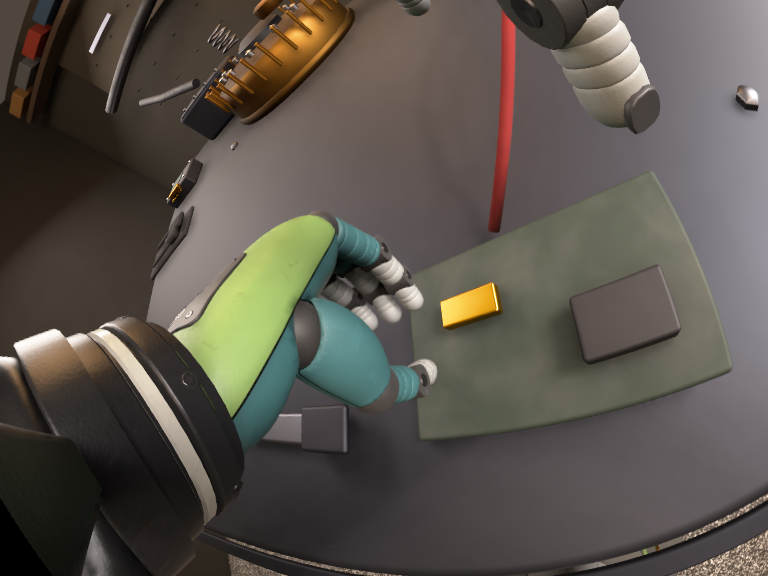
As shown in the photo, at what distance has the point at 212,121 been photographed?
1.053 meters

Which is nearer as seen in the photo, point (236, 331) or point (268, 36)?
point (236, 331)

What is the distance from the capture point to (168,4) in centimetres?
103.3

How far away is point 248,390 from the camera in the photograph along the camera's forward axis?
0.073 meters

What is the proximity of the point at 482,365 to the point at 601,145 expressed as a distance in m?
0.207

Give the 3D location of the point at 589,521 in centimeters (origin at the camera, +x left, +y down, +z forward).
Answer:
(-12.9, 14.6, 14.2)

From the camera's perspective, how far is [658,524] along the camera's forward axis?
113mm

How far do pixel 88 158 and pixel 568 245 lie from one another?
2.800m

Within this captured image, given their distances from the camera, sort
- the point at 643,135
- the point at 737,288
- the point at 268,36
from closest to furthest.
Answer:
the point at 737,288
the point at 643,135
the point at 268,36

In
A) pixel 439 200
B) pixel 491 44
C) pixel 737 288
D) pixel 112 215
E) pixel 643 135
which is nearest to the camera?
pixel 737 288

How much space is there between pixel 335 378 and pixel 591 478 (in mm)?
178

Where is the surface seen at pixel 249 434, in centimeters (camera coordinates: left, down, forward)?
(3.4, 3.7, 7.4)

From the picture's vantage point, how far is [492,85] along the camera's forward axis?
12.33 inches

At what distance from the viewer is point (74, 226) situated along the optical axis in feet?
4.632

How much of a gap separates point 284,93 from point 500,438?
2.790 feet

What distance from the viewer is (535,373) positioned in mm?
187

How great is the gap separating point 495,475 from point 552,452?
0.043 m

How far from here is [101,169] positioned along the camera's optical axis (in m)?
1.662

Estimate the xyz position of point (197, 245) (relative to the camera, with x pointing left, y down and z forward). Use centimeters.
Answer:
(47.0, -10.7, 73.7)

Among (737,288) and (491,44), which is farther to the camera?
(491,44)

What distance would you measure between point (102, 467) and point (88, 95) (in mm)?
2618

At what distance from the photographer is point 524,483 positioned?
0.585 ft

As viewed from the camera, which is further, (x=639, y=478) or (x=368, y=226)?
(x=368, y=226)
